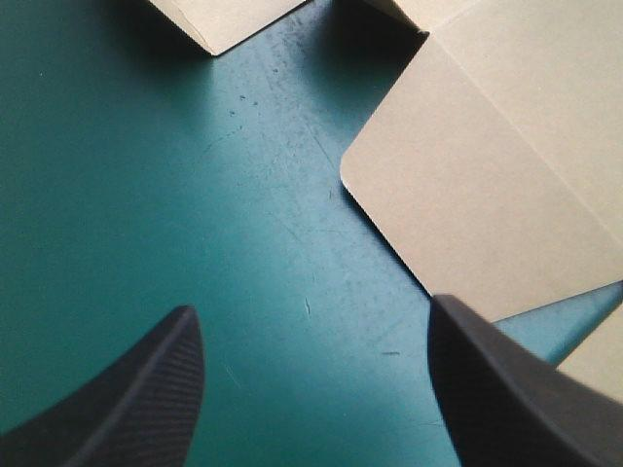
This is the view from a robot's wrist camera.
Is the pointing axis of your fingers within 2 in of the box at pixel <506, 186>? no
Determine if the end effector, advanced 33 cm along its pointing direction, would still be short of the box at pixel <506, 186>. no
